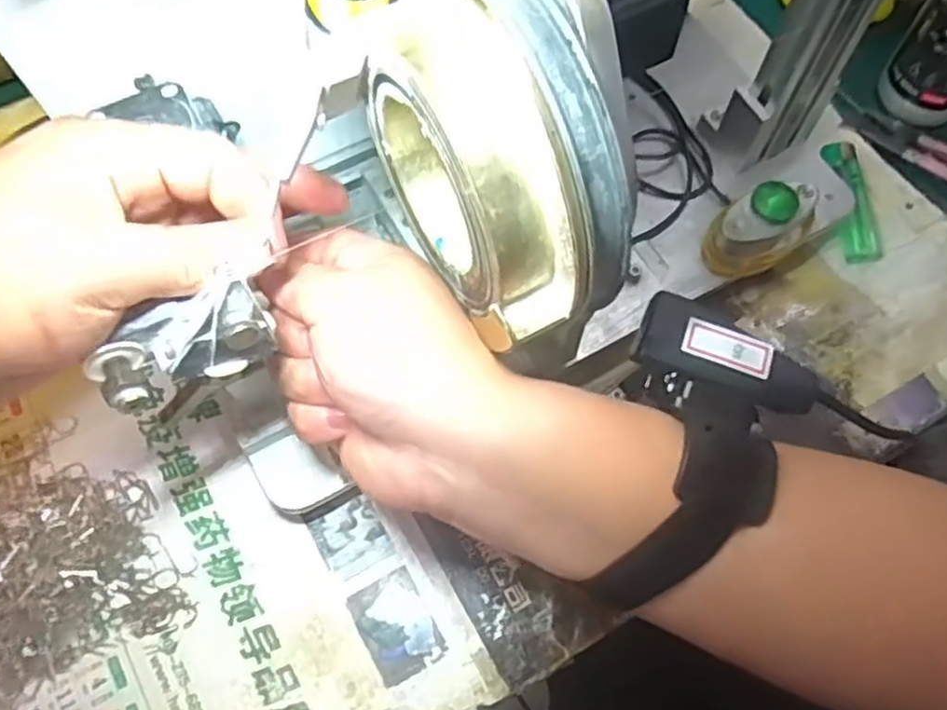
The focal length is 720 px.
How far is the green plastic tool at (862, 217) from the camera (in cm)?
41.5
